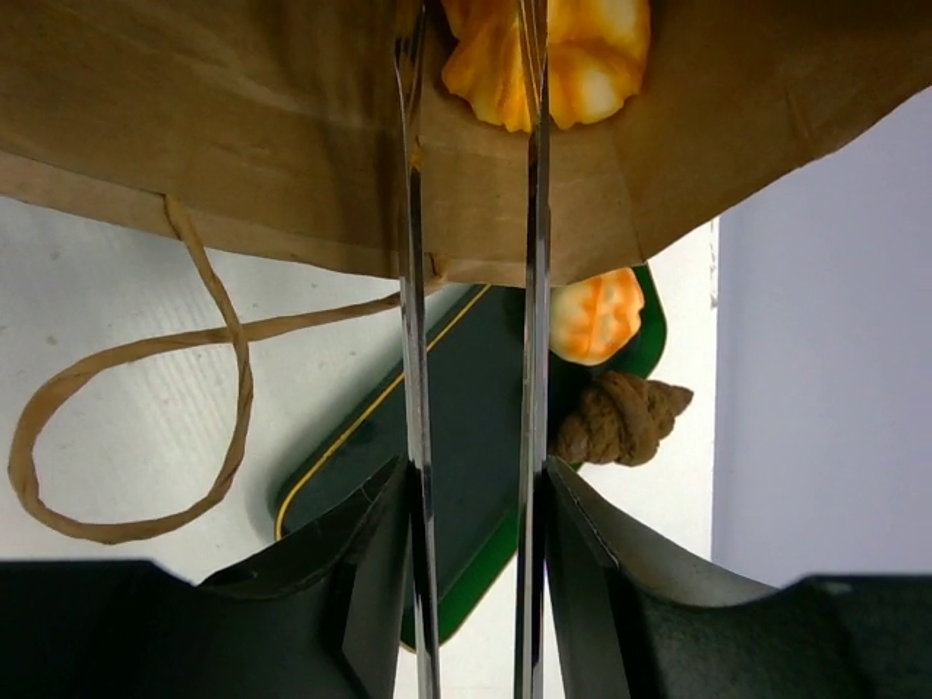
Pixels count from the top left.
Seen from the camera, the dark tray at pixel (476, 341) lies at a depth of 367mm.
